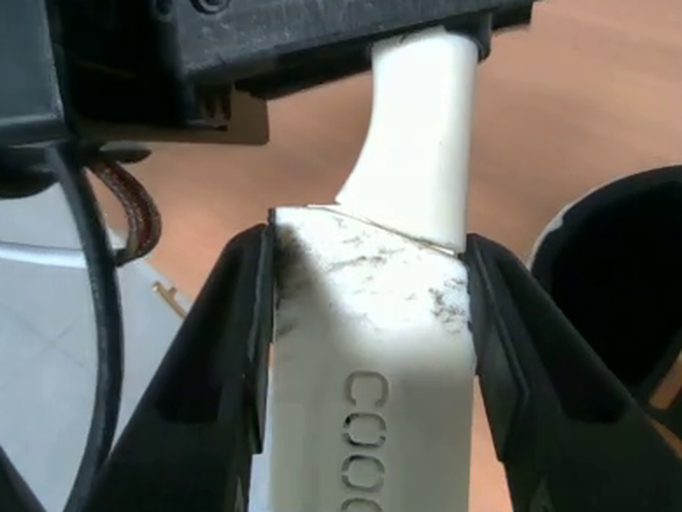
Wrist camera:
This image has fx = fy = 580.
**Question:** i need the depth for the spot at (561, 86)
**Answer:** approx. 571 millimeters

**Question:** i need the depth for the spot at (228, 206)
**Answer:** approx. 595 millimeters

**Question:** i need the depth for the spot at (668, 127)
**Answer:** approx. 508 millimeters

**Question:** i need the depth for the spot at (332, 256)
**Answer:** approx. 120 millimeters

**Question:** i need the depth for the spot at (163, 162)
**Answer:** approx. 665 millimeters

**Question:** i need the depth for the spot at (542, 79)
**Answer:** approx. 586 millimeters

